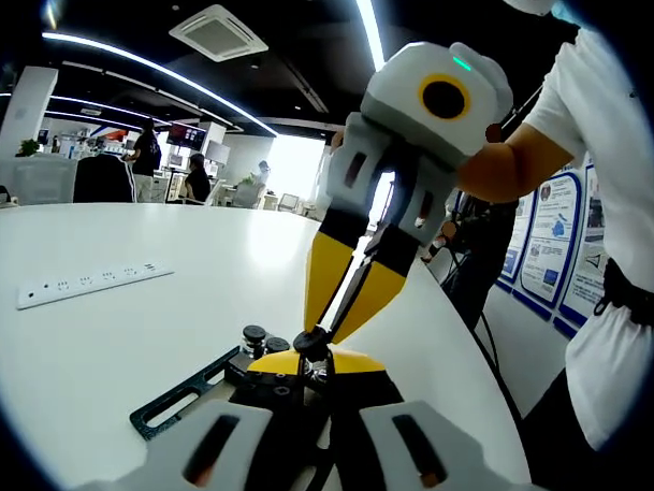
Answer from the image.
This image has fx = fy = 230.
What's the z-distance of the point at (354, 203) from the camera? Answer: 12cm.
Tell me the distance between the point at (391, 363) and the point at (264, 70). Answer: 429cm.
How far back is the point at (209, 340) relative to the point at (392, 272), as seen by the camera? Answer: 10cm.
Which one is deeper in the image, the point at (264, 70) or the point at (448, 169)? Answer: The point at (264, 70).
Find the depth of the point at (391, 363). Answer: 27cm.
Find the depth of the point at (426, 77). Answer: 8cm.
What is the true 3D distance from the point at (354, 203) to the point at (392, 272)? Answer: 4cm.
